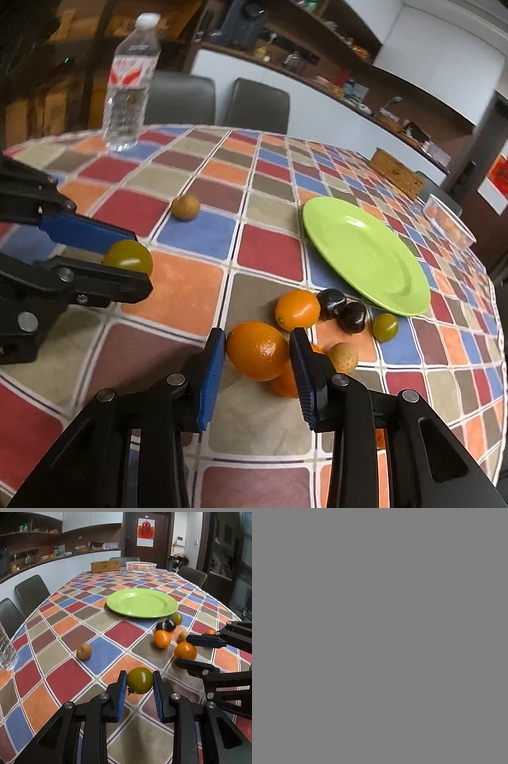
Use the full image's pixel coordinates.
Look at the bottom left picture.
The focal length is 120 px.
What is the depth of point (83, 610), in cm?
32.9
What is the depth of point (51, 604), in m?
0.379
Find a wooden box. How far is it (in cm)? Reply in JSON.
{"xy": [105, 565], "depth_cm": 81.6}
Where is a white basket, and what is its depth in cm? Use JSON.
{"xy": [141, 566], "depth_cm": 77.7}
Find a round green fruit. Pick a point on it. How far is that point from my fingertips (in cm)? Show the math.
Where the fingertips would meet: pixel (139, 675), depth ≈ 13.1 cm
Round green fruit: pixel (139, 680), depth ≈ 11.0 cm
Forward = object depth − fingertip depth = 11.0 − 13.1 = -2.1 cm
Right of the fingertips ≈ 0.0 cm
Down from the fingertips ≈ 0.0 cm
Total distance = √(forward² + right² + down²) = √((-2.1)² + 0.0² + 0.0²) = 2.1 cm
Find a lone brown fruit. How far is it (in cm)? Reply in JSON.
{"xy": [84, 651], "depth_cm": 18.5}
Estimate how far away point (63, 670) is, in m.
0.175
